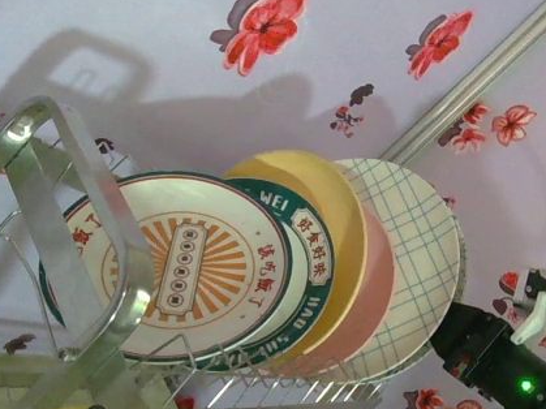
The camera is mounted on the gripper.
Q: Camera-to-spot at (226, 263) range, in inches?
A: 15.8 inches
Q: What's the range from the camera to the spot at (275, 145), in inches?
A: 27.9 inches
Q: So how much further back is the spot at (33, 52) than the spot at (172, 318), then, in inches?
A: 4.4 inches
